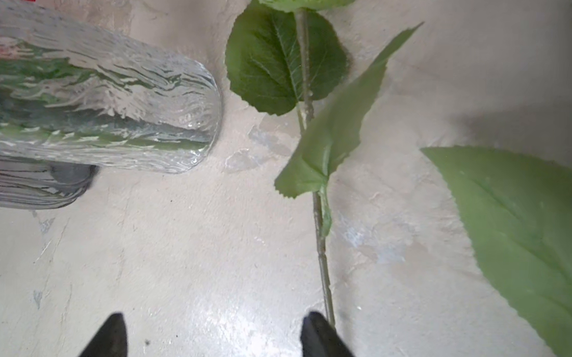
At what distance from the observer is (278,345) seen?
0.761 ft

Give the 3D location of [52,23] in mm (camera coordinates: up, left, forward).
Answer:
(68, 109, 140)

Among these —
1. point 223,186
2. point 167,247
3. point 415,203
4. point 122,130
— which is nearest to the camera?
point 122,130

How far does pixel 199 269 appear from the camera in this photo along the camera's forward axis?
0.839 ft

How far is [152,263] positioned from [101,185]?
0.088 metres

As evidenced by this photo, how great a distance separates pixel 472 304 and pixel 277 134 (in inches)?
5.03

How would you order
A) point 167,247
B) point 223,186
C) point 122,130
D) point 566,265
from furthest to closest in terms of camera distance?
1. point 167,247
2. point 223,186
3. point 122,130
4. point 566,265

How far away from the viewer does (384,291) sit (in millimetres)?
209

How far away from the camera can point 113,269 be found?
292 millimetres

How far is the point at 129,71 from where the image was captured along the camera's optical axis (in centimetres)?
17.4

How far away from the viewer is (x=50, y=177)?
0.883 feet

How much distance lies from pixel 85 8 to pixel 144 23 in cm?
9.8

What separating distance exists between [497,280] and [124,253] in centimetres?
25.3

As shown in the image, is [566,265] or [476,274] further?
[476,274]

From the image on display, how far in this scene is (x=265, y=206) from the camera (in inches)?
9.25

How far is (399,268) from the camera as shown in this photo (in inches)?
8.09

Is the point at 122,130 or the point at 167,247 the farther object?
the point at 167,247

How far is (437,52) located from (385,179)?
0.067 m

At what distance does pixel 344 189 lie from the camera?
8.47 inches

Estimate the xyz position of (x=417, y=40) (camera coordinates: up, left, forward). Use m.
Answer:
(0.070, -0.068, 0.199)

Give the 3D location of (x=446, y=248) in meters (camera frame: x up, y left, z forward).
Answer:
(-0.030, -0.076, 0.197)

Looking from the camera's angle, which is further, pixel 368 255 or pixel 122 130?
pixel 368 255

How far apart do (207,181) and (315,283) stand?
0.097 metres
